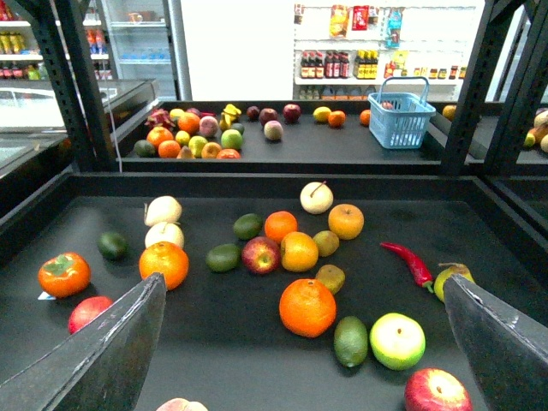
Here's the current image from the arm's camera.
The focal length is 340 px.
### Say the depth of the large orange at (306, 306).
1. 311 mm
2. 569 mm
2

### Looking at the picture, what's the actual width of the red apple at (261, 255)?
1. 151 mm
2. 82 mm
2

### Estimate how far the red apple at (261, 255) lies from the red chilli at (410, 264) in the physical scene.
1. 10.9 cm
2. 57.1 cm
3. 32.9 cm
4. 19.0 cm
3

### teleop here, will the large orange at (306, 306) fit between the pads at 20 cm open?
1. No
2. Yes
2

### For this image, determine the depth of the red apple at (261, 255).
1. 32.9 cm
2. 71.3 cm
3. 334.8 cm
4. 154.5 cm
2

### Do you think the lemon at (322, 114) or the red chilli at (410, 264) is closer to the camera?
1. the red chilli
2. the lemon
1

